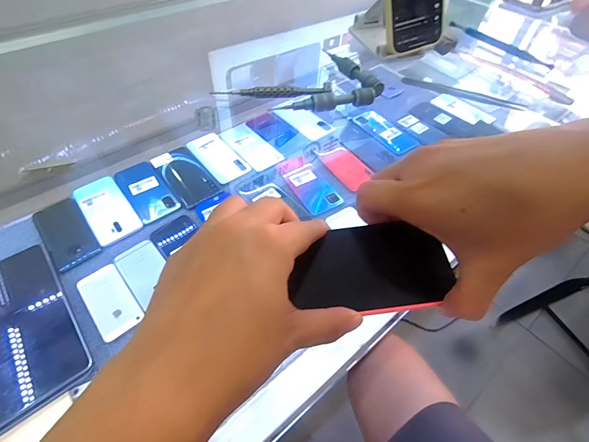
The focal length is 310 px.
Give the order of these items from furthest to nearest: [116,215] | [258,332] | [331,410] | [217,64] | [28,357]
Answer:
1. [217,64]
2. [331,410]
3. [28,357]
4. [116,215]
5. [258,332]

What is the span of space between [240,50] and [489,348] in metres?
1.703

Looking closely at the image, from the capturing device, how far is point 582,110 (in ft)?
1.885

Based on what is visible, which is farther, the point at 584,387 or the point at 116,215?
the point at 584,387

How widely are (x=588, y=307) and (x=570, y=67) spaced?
102.5 cm

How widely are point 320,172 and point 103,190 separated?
43.0 centimetres

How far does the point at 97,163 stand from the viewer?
0.661 m

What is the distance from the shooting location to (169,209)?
1.908 ft

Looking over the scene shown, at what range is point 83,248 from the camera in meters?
0.527

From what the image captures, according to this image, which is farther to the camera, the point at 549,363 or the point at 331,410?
the point at 549,363

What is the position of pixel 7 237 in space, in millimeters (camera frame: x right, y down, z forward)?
(-499, 28, 545)

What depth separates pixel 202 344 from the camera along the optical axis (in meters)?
0.118

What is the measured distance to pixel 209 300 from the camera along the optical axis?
0.127 metres

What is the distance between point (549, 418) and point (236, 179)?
1183 mm

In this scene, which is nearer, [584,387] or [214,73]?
[584,387]

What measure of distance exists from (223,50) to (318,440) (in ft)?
5.455

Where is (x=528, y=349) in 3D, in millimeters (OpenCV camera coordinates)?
(804, 442, 1077)

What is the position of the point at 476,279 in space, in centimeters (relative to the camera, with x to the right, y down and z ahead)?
(9.7, 3.1, 16.7)

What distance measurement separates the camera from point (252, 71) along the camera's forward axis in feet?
5.713

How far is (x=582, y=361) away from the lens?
1050 mm

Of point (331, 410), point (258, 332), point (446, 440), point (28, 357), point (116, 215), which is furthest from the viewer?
point (331, 410)

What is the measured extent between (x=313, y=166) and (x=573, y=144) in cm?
53.7

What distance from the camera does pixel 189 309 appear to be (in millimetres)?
125
